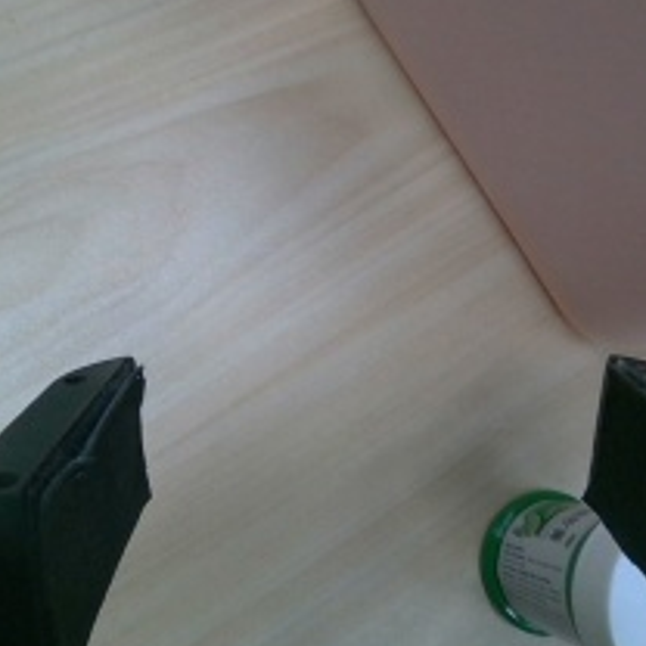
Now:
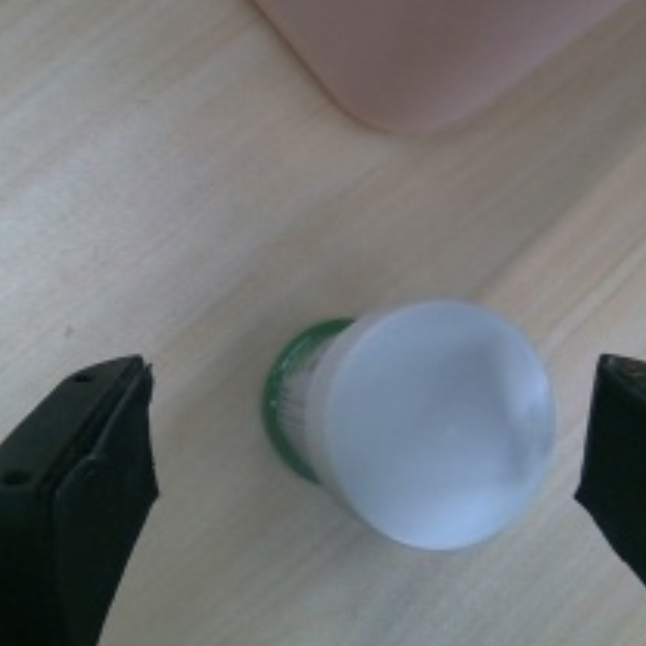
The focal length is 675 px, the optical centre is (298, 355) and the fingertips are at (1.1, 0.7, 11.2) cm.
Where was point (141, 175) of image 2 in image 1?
[409, 356]
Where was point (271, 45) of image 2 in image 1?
[516, 264]
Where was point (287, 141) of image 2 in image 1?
[520, 340]
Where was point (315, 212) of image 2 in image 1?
[535, 400]
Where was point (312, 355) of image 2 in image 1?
[549, 525]
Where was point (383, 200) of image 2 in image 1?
[588, 396]
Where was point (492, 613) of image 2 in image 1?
out of view
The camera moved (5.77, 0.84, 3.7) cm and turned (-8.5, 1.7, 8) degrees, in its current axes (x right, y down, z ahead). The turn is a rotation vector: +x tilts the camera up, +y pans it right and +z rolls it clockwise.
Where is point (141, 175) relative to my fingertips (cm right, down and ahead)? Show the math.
Match in image 1: (409, 356)
Lens distortion: small
Without the rotation = (409, 356) rotated by (8.5, -1.7, -8) degrees = (382, 241)
Parallax in x = 382 - 141 = 241 px
Pixels from centre = 382 - 298 = 84 px
Depth = (focal length × move right - pixels from centre × move ahead) / parallax = (675 × 5.77 - 84 × 3.7) / 241 = (3894.75 - 310.8) / 241 = 3583.95 / 241 = 14.9 cm
Right of the camera = (x - centre x) × depth / focal length = (141 - 298) × 14.9 / 675 = -3.5 cm
Down from the camera = (y - centre y) × depth / focal length = (175 - 355) × 14.9 / 675 = -4.0 cm
From the fingertips = (right, down, depth) - fingertips = (-3.5, -4.0, 14.9) - (1.1, 0.7, 11.2) = (-4.6, -4.7, 3.7) cm
If I closed now, would that point be between the fingertips? no
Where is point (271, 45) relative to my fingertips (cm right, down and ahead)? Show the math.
Match in image 1: (516, 264)
Lens distortion: small
Without the rotation = (516, 264) rotated by (8.5, -1.7, -8) degrees = (479, 131)
Parallax in x = 479 - 271 = 208 px
Pixels from centre = 479 - 298 = 181 px
Depth = (focal length × move right - pixels from centre × move ahead) / parallax = (675 × 5.77 - 181 × 3.7) / 208 = (3894.75 - 669.7) / 208 = 3225.05 / 208 = 15.5 cm
Right of the camera = (x - centre x) × depth / focal length = (271 - 298) × 15.5 / 675 = -0.6 cm
Down from the camera = (y - centre y) × depth / focal length = (45 - 355) × 15.5 / 675 = -7.1 cm
From the fingertips = (right, down, depth) - fingertips = (-0.6, -7.1, 15.5) - (1.1, 0.7, 11.2) = (-1.7, -7.8, 4.3) cm
If I closed now, would that point be between the fingertips? no
